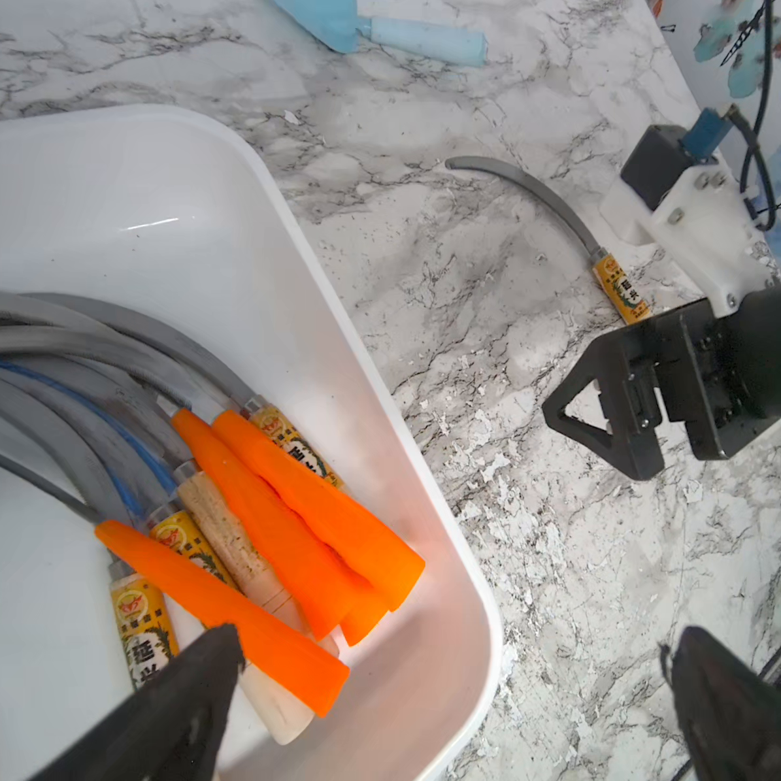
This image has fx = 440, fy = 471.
which way in the cam pic up or down so the jaws face the white storage box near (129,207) -> up
Could you tell me how far to the left or right the white storage box is from the fingers? -> 19.3cm to the left
what is distance of the white storage box to the camera -> 26.8cm
